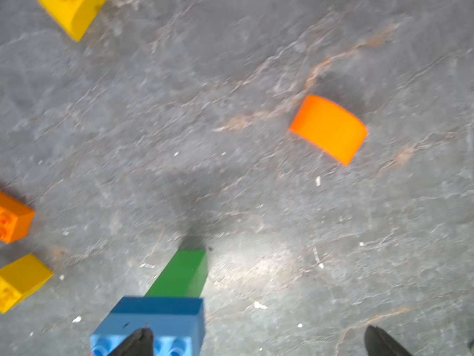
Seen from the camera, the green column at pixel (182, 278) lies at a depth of 20.5 centimetres.
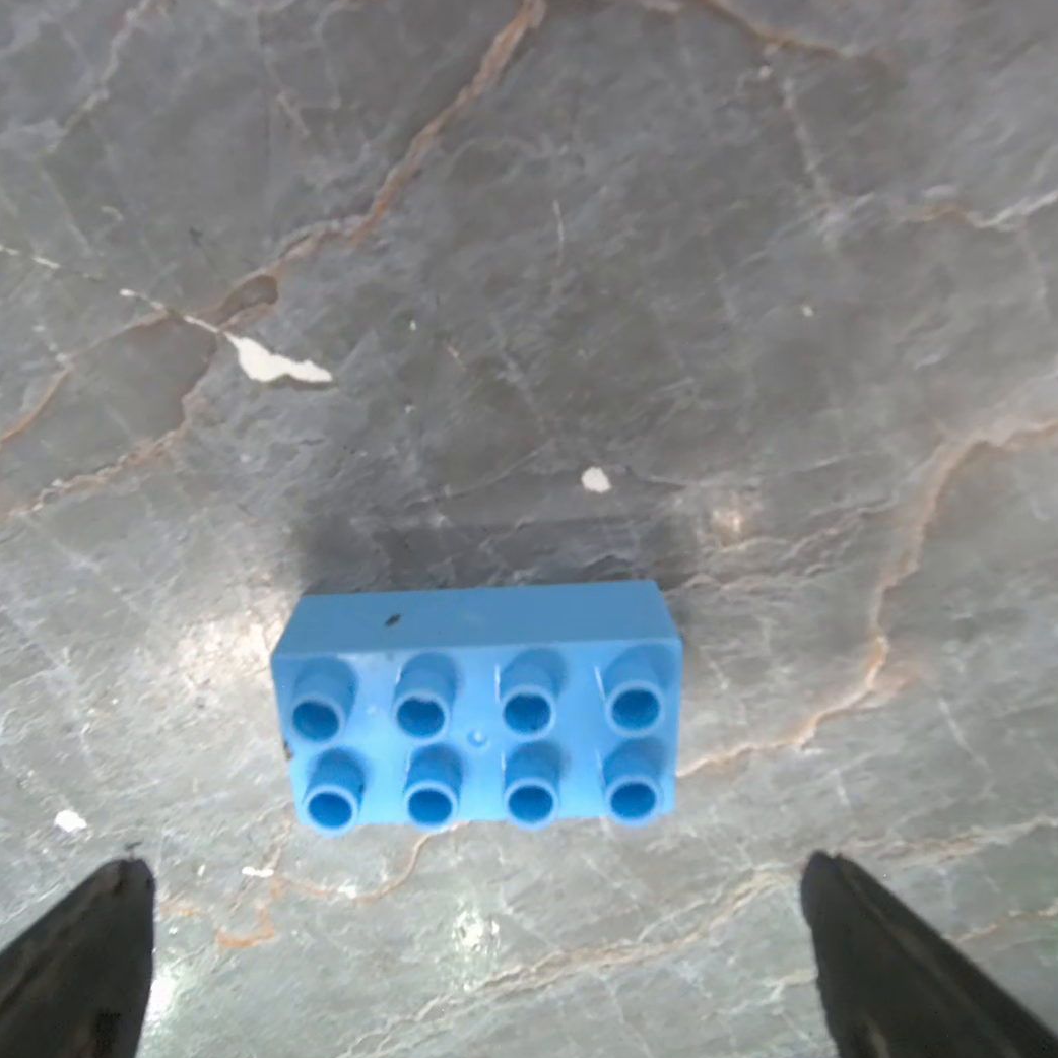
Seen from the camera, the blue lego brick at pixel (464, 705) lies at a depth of 10.4 centimetres.
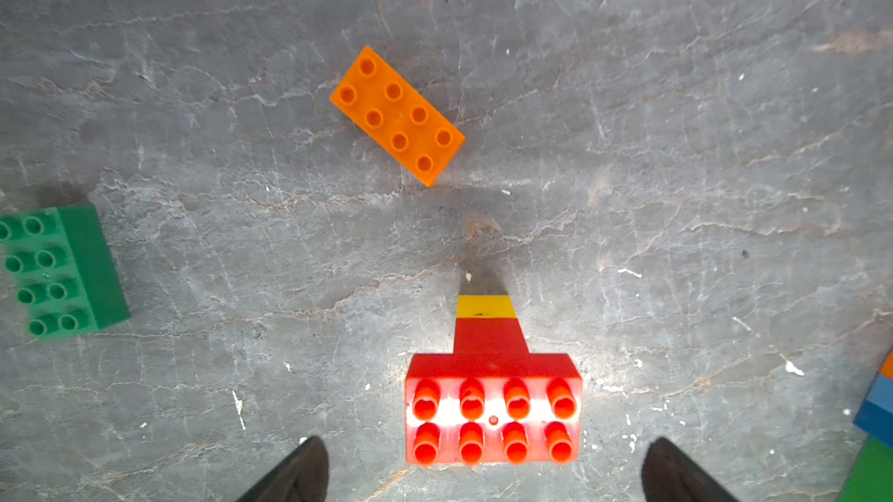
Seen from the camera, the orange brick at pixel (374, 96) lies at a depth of 17.7 centimetres.
